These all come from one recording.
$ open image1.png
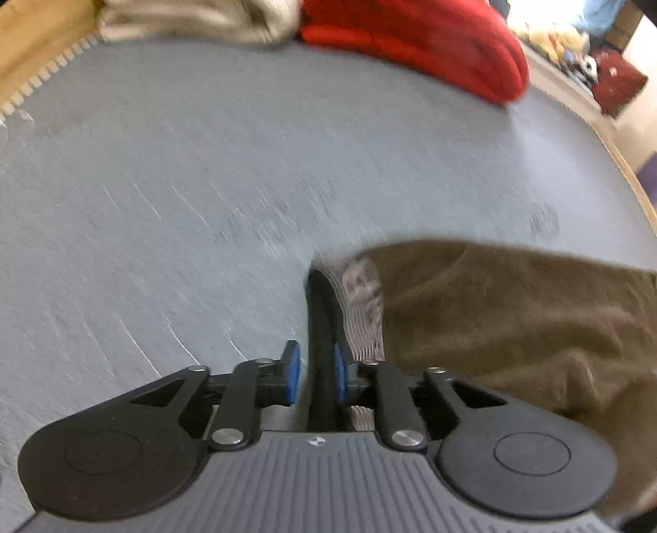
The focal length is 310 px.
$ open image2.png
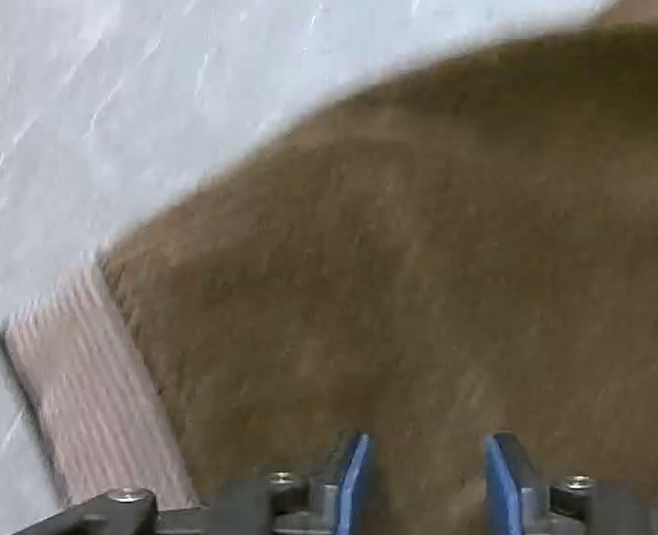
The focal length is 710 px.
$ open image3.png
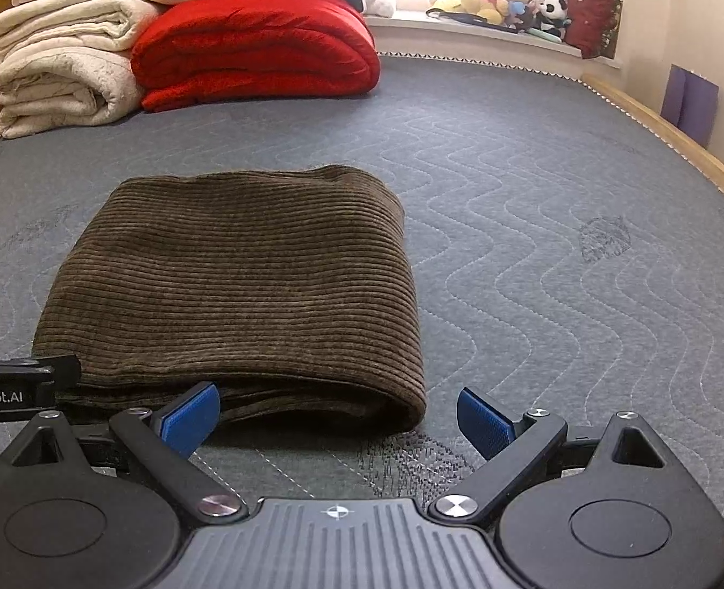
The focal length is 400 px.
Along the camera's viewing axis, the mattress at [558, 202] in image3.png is 54.1 cm out.
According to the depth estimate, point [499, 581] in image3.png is 4.1 cm from the camera.
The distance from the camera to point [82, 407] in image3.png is 23.3 cm.
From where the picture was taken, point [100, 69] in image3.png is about 69.2 cm away.
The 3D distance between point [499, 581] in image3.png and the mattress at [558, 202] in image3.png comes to 59.8 cm.
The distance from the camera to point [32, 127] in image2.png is 28.0 cm.
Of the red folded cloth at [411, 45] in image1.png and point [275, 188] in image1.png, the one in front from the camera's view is point [275, 188] in image1.png.
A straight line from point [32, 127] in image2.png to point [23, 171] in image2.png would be 2.2 cm long.
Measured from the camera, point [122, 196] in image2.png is 25.7 cm away.
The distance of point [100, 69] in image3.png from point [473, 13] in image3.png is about 121.6 cm.
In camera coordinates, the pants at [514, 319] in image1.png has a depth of 25.3 cm.
